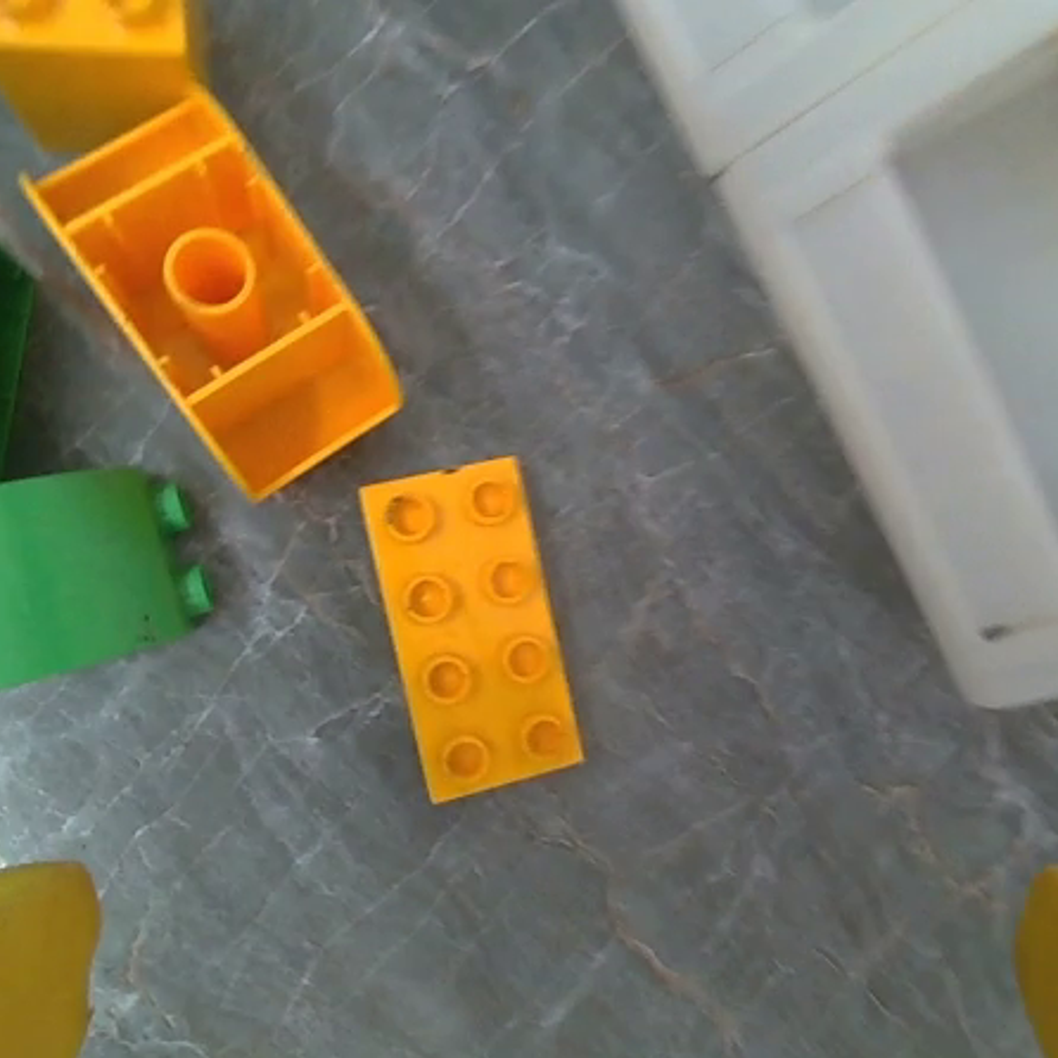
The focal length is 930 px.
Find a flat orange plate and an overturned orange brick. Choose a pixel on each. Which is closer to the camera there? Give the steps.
Flat orange plate: pixel (473, 625), depth ≈ 18.3 cm
Overturned orange brick: pixel (219, 297), depth ≈ 15.1 cm
Comparison: 15.1 < 18.3
Closer: overturned orange brick
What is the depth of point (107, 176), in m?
0.155
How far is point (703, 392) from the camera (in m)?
0.205
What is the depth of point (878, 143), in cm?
15.9
